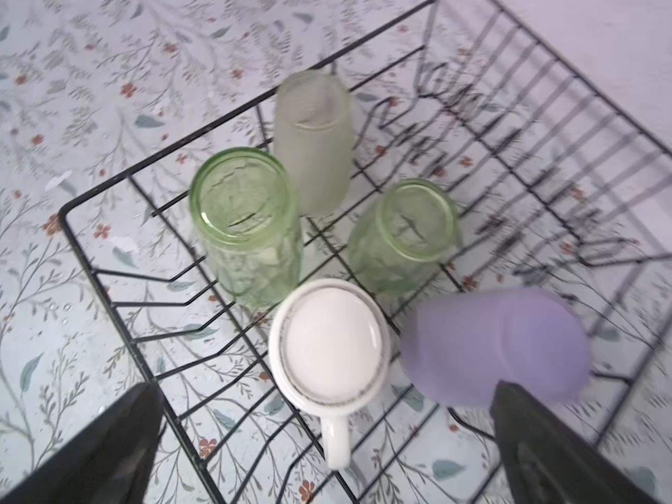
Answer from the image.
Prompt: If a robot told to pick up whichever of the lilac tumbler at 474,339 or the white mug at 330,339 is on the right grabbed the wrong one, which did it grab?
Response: The white mug

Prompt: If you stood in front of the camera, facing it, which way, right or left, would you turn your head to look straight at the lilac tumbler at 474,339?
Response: Left

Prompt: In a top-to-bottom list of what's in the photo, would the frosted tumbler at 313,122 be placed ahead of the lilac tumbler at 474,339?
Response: Yes

